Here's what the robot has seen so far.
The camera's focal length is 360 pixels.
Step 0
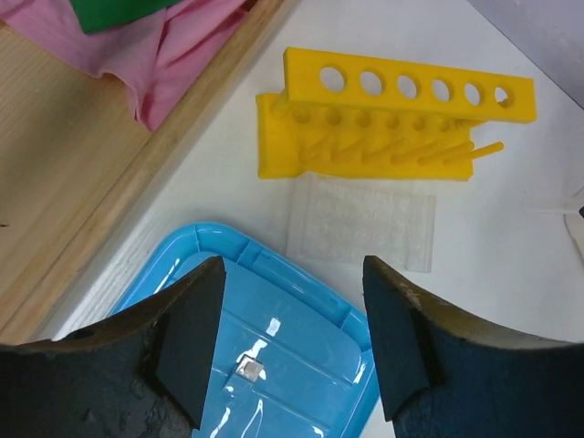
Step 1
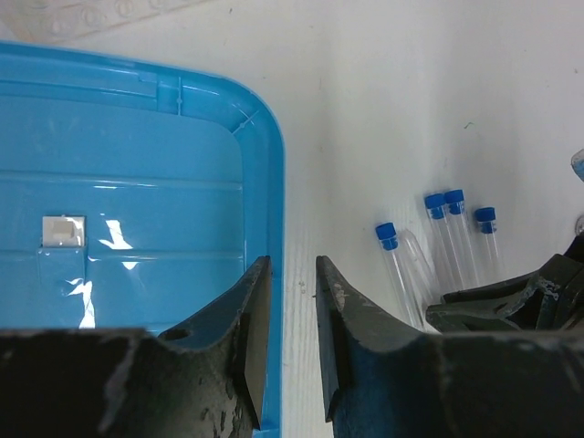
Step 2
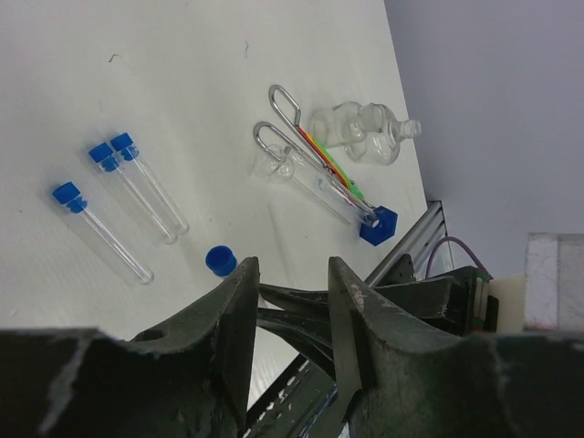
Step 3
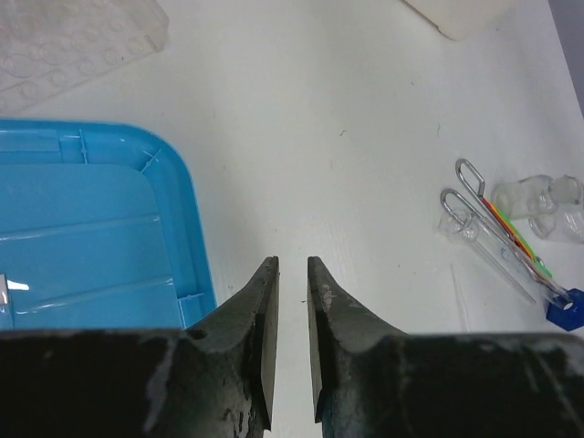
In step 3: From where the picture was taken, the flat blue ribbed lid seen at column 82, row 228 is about eight inches away.
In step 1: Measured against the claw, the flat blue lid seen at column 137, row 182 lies left.
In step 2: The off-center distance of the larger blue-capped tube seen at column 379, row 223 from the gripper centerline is four inches to the right.
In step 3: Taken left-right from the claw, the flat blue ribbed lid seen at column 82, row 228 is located five inches to the left.
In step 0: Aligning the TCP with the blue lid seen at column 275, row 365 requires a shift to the left.
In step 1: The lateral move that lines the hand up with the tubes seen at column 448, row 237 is five inches to the right.
